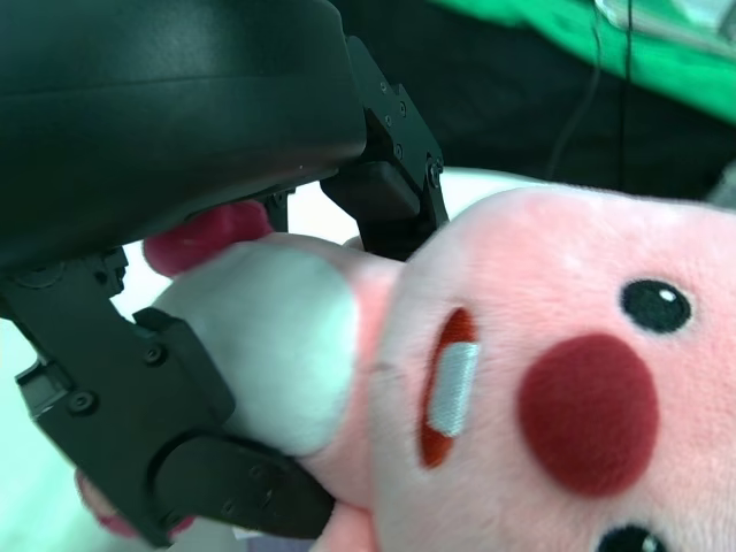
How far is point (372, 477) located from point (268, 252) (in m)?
0.056

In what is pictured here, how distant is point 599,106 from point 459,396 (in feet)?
2.400

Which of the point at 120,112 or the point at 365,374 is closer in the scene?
the point at 120,112

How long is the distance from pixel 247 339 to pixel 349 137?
0.152ft

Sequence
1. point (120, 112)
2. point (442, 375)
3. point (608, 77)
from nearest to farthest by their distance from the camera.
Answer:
point (120, 112)
point (442, 375)
point (608, 77)

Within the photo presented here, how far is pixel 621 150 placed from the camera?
711 millimetres

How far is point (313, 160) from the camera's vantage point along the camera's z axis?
81mm

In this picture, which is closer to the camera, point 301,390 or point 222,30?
point 222,30

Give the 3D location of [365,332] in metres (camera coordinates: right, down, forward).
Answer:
(-0.002, 0.012, 0.093)

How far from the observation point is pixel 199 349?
8.5 centimetres

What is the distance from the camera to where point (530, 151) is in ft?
2.360

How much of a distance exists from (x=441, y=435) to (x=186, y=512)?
0.161 feet

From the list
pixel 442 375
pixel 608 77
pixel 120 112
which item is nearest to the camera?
pixel 120 112

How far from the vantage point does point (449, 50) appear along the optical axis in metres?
0.648

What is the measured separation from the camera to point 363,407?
8.8 cm

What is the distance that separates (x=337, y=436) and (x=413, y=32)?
2.189 ft

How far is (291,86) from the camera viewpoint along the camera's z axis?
0.242ft

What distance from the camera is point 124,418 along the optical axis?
3.00 inches

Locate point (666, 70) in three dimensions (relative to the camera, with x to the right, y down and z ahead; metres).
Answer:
(0.419, -0.295, 0.647)

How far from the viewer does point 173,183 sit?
0.063m

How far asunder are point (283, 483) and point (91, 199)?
63mm

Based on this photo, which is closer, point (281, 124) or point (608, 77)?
point (281, 124)

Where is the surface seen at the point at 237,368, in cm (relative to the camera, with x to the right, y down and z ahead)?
(-2.8, 1.9, 9.3)
